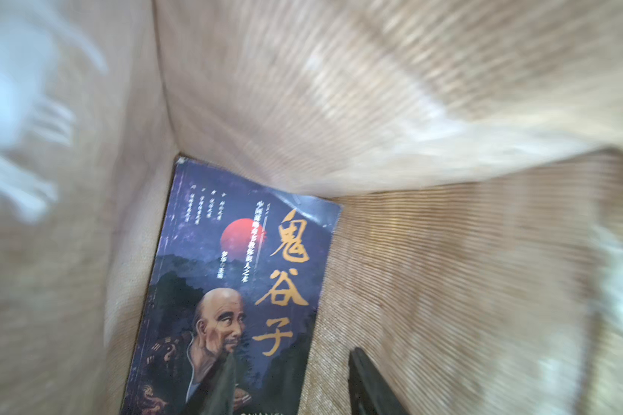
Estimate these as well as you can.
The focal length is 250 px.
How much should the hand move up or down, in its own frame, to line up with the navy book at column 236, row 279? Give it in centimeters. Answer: Go 4.9 cm down.
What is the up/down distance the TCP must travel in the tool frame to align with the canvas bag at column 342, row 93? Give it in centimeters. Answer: Looks like 8.5 cm up.
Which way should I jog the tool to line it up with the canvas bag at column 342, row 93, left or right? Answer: That's right.
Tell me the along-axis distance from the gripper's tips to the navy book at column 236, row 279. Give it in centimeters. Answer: Approx. 10.1 cm.
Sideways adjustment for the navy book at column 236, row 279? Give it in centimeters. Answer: Probably 4.5 cm to the left.
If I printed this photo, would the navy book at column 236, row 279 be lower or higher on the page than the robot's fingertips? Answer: The navy book at column 236, row 279 is higher in the photo.
